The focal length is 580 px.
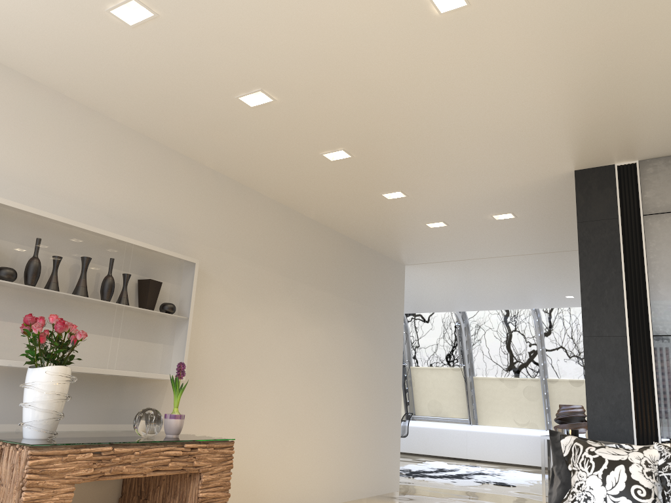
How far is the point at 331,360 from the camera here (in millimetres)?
6261

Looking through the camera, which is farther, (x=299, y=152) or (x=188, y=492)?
(x=299, y=152)

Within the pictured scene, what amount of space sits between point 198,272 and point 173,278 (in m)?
0.45

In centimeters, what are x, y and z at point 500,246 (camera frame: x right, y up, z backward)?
(194, 6, -681)

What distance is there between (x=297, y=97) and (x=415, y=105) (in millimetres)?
756

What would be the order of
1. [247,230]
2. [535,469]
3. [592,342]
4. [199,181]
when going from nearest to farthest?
[592,342] < [199,181] < [247,230] < [535,469]

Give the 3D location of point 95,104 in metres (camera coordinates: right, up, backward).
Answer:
(-1.64, 1.01, -3.97)

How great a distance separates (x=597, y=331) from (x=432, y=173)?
1755mm

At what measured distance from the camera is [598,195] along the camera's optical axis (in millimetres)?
4442

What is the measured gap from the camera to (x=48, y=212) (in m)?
3.70

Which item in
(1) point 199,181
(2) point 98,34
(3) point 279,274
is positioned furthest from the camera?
(3) point 279,274

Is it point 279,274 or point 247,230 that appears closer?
point 247,230

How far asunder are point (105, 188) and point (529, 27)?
291 cm

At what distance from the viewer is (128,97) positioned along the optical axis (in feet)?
12.6

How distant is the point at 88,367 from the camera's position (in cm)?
365

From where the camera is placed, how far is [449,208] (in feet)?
18.5

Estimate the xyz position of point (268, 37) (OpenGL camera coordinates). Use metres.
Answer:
(-0.36, 1.15, -3.12)

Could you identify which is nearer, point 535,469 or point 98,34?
point 98,34

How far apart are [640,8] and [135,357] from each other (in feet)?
11.7

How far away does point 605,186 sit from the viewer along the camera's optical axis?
4431 mm

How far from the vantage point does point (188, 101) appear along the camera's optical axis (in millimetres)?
3865

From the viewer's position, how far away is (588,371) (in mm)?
4184

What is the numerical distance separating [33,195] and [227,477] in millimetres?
2164
